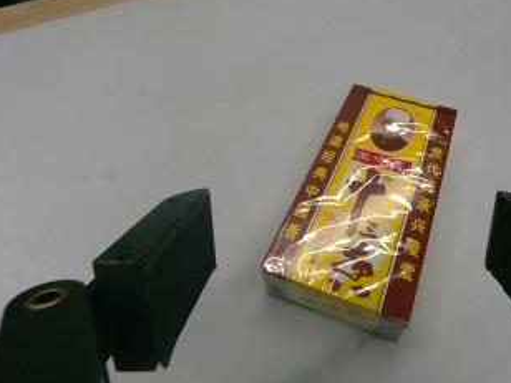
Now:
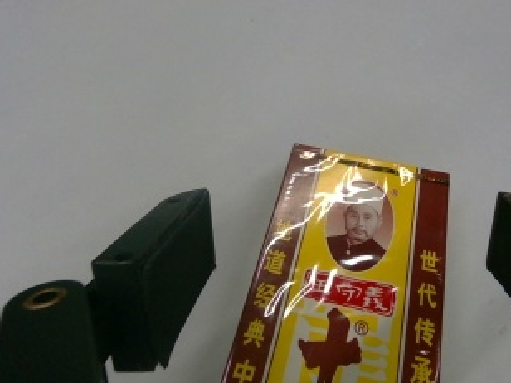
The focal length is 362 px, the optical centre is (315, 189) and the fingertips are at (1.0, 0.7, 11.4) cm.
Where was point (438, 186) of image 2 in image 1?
[449, 115]
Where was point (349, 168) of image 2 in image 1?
[388, 101]
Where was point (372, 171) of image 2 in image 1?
[404, 103]
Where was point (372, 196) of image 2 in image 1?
[402, 118]
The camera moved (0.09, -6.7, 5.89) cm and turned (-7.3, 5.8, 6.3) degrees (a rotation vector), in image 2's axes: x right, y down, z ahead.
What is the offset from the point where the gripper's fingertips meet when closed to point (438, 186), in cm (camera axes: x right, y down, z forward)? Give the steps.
In image 1: (449, 115)
Lens distortion: small
With the camera's turn undone = (449, 115) rotated by (7.3, -5.8, -6.3) degrees = (401, 56)
Parallax in y = 56 - 186 = -130 px
Pixels from centre = 56 - 189 = -133 px
Depth = (focal length * move down - pixels from centre * move ahead) / parallax = (362 * (-6.7) - (-133) * 5.89) / (-130) = (-2425.4 - (-783.37)) / (-130) = -1642.03 / (-130) = 12.6 cm
Right of the camera = (x - centre x) * depth / focal length = (438 - 315) * 12.6 / 362 = 4.3 cm
Down from the camera = (y - centre y) * depth / focal length = (186 - 189) * 12.6 / 362 = -0.1 cm
Offset = (right, down, depth) - fingertips = (4.3, -0.1, 12.6) - (1.0, 0.7, 11.4) = (3.3, -0.8, 1.2) cm
Would closing now pinch that exact spot? no
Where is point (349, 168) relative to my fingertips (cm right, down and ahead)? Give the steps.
In image 1: (388, 101)
Lens distortion: small
With the camera's turn undone = (388, 101) rotated by (7.3, -5.8, -6.3) degrees = (340, 46)
Parallax in y = 46 - 168 = -122 px
Pixels from centre = 46 - 189 = -143 px
Depth = (focal length * move down - pixels from centre * move ahead) / parallax = (362 * (-6.7) - (-143) * 5.89) / (-122) = (-2425.4 - (-842.27)) / (-122) = -1583.13 / (-122) = 13.0 cm
Right of the camera = (x - centre x) * depth / focal length = (349 - 315) * 13.0 / 362 = 1.2 cm
Down from the camera = (y - centre y) * depth / focal length = (168 - 189) * 13.0 / 362 = -0.8 cm
Offset = (right, down, depth) - fingertips = (1.2, -0.8, 13.0) - (1.0, 0.7, 11.4) = (0.2, -1.5, 1.6) cm
Would closing now pinch that exact spot? no
